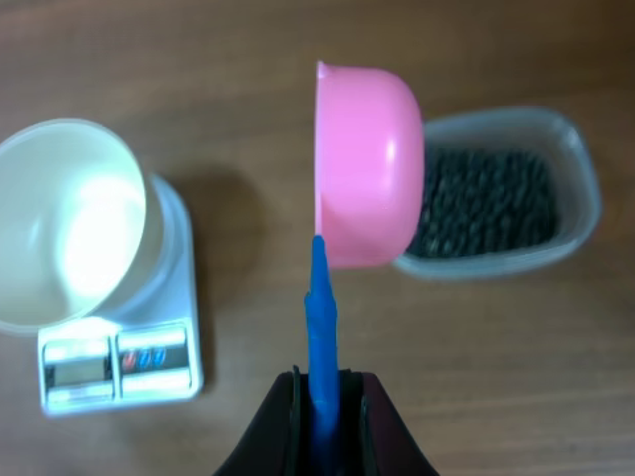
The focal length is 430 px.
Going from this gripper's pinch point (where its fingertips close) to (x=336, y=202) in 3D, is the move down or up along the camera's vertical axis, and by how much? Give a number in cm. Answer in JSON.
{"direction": "up", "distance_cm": 4.5}

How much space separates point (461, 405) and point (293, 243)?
0.201 metres

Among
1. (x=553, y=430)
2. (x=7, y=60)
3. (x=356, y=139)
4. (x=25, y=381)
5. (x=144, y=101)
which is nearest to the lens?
(x=356, y=139)

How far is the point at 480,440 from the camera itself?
0.340 m

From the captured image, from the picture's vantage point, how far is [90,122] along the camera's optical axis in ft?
1.554

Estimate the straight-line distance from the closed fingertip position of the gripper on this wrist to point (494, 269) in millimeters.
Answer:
242

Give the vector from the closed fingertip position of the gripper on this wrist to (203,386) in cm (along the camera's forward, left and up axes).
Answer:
(29.2, 10.5, -9.9)

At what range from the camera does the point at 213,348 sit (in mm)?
394

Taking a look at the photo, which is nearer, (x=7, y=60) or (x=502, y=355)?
(x=502, y=355)

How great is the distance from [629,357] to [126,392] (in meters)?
0.423

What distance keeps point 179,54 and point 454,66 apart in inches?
11.58

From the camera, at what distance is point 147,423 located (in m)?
0.389

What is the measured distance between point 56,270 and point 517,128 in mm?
412

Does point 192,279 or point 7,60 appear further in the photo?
point 7,60

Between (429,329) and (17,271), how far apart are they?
14.10 inches

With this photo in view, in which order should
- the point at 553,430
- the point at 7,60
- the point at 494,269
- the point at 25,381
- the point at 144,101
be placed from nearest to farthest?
the point at 494,269 → the point at 553,430 → the point at 25,381 → the point at 144,101 → the point at 7,60

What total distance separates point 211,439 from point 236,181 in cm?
23.8

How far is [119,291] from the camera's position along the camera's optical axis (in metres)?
0.321

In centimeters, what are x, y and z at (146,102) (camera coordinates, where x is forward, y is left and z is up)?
(46.7, 18.5, 14.7)

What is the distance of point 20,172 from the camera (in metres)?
0.370

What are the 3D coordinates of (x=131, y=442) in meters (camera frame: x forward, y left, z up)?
(0.388, 0.167, -0.184)

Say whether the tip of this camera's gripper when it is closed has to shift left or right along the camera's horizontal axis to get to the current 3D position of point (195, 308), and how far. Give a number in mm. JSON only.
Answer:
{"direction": "left", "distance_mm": 112}

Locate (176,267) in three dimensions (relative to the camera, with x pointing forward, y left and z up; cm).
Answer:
(39.1, 12.7, -2.7)

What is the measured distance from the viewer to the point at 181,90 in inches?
18.22

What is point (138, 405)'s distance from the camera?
394mm

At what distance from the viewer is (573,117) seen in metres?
0.385

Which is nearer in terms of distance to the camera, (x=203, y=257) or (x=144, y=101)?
(x=203, y=257)
